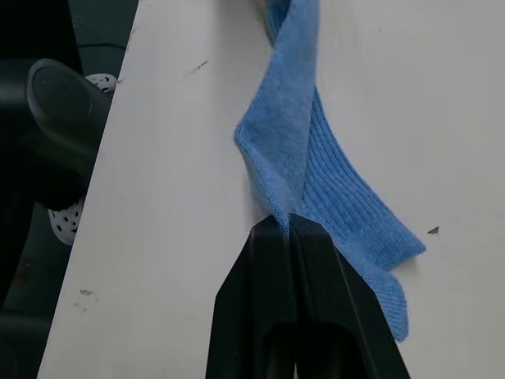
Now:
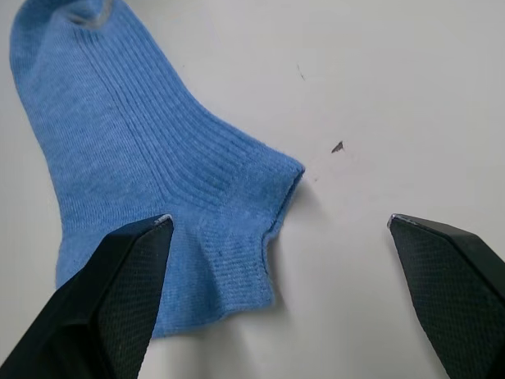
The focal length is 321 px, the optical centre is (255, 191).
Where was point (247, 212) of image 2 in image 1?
[361, 262]
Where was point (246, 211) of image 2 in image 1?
[360, 260]
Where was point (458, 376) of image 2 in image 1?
on the gripper
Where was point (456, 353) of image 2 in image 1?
on the gripper
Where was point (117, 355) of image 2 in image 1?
on the gripper
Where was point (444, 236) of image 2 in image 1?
on the gripper
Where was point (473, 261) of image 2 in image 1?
on the gripper
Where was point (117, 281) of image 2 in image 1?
on the gripper
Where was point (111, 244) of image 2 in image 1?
on the gripper
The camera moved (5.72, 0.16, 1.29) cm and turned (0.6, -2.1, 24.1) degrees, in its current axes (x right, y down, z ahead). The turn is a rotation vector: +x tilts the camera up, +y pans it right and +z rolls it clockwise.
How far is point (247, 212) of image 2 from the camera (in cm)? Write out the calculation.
Match in image 1: (361, 262)
Lens distortion: small
With the camera's turn undone = (361, 262) rotated by (-0.6, 2.1, -24.1) degrees = (395, 214)
Disparity in x = 395 - 247 = 148 px
Pixels from centre = 395 - 255 = 140 px
Depth = (focal length * move right - pixels from centre * move ahead) / disparity = (321 * 5.72 - 140 * 1.29) / 148 = (1836.12 - 180.6) / 148 = 1655.52 / 148 = 11.2 cm
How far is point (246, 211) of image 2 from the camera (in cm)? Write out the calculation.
Match in image 1: (360, 260)
Lens distortion: small
With the camera's turn undone = (360, 260) rotated by (-0.6, 2.1, -24.1) degrees = (393, 212)
Disparity in x = 393 - 246 = 147 px
Pixels from centre = 393 - 255 = 138 px
Depth = (focal length * move right - pixels from centre * move ahead) / disparity = (321 * 5.72 - 138 * 1.29) / 147 = (1836.12 - 178.02) / 147 = 1658.1 / 147 = 11.3 cm
